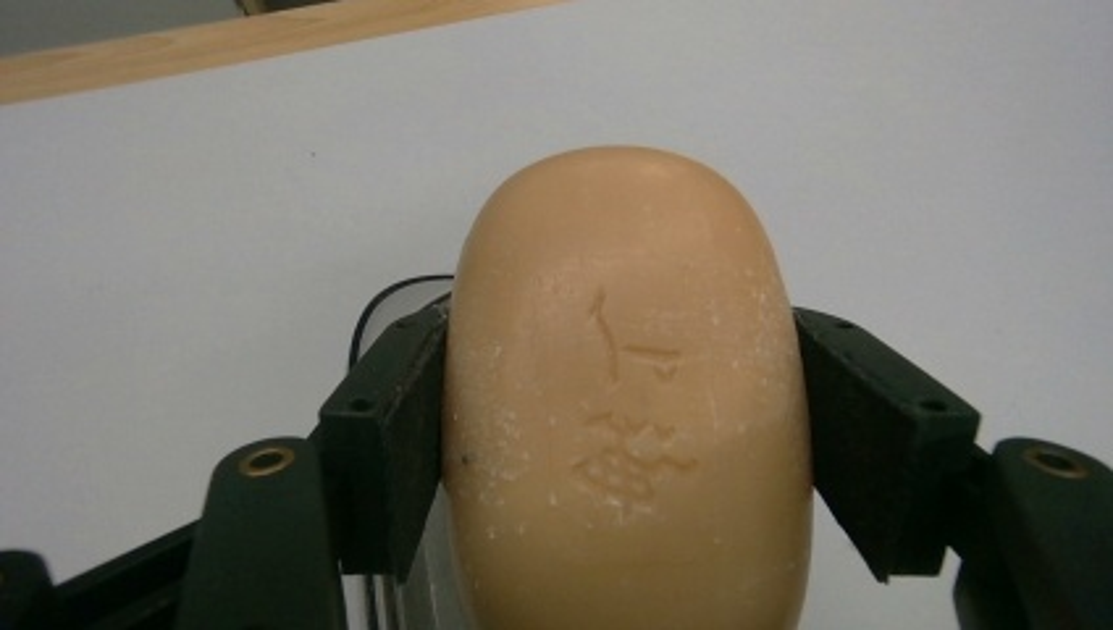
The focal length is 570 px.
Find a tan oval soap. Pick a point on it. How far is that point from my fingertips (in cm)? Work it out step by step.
Where the fingertips would meet: at (605, 353), depth ~ 11.4 cm
Tan oval soap: at (628, 465), depth ~ 7.1 cm
Forward = object depth - fingertip depth = 7.1 - 11.4 = -4.3 cm
Right of the fingertips ~ -0.1 cm
Down from the fingertips ~ 1.1 cm
Straight-line distance = sqrt(forward**2 + right**2 + down**2) = sqrt((-4.3)**2 + (-0.1)**2 + 1.1**2) = 4.4 cm
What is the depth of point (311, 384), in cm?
20.3
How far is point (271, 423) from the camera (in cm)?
19.5
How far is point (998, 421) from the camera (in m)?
0.200
